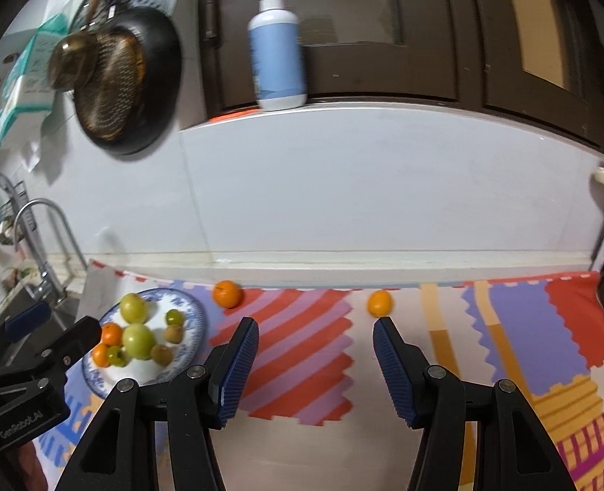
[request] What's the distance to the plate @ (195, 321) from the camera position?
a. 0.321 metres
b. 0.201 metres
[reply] a. 0.321 metres
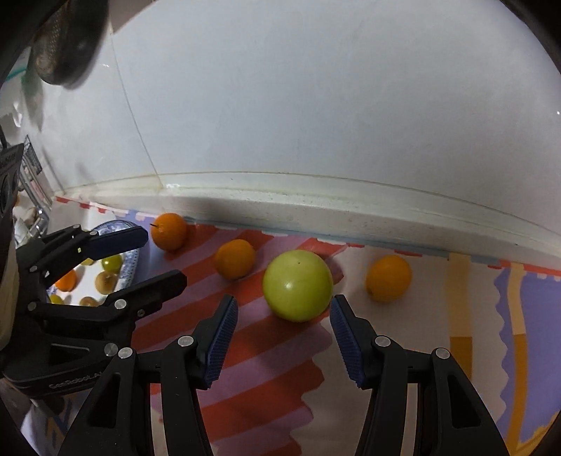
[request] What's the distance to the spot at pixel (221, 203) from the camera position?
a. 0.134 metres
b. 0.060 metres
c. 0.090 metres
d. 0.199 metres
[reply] d. 0.199 metres
